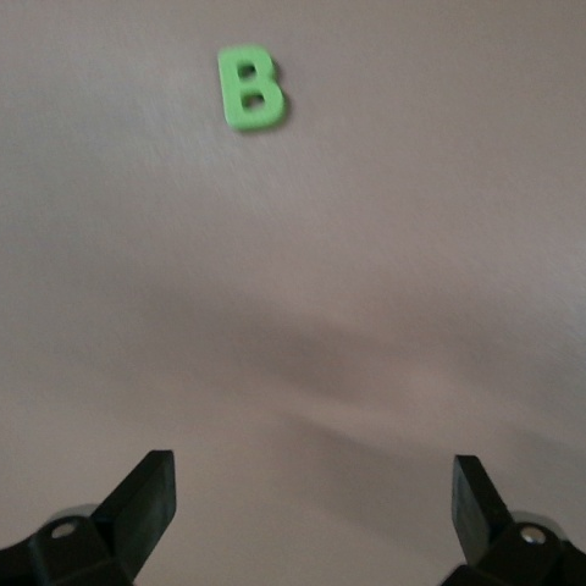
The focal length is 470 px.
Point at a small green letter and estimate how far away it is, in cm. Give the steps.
Position in the image: (255, 104)
Edges: (245, 46), (258, 128)
Span in the image = √((258 − 245)² + (128 − 46)²) = 83 px
Physical span ≈ 3.3 cm
Distance = focal length × physical span / span in the image = 470 × 3.3 / 83 = 18.7 cm
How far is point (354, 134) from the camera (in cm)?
19.9
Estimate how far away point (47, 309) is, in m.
0.221
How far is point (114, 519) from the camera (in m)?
0.115
